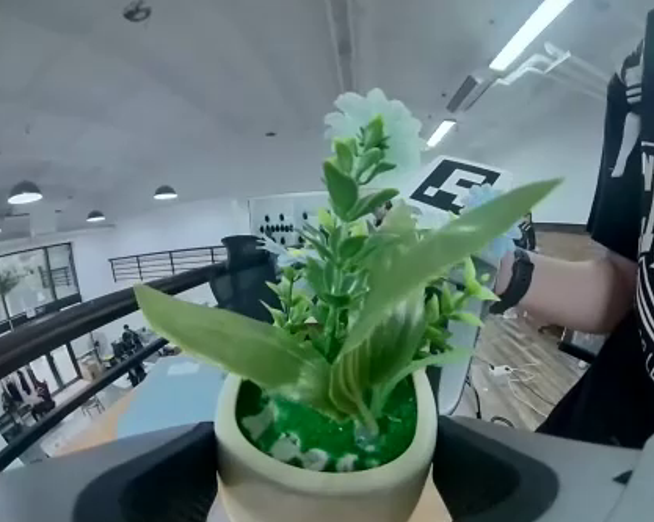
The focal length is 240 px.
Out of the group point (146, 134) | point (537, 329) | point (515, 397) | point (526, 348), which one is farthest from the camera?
point (146, 134)

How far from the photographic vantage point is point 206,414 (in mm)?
378

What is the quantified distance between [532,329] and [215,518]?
146.35 inches

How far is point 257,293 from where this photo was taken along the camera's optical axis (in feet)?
4.102

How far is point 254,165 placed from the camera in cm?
591.4

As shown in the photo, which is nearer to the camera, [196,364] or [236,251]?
[196,364]

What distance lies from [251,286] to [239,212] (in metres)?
5.835

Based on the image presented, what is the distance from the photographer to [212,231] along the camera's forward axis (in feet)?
21.127

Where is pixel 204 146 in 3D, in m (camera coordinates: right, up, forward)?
(-2.934, 2.903, 5.327)

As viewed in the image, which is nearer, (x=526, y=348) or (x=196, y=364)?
(x=196, y=364)

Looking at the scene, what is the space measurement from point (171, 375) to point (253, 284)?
0.747 meters

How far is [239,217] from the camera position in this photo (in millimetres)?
6487

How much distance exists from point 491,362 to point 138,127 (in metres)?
6.647

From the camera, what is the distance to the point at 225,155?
5614mm

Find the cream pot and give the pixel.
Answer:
(322, 478)

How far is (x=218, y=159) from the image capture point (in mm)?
5626

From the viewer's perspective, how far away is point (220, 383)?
487 millimetres

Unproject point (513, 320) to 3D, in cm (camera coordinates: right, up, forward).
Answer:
(269.8, -74.9, 282.7)
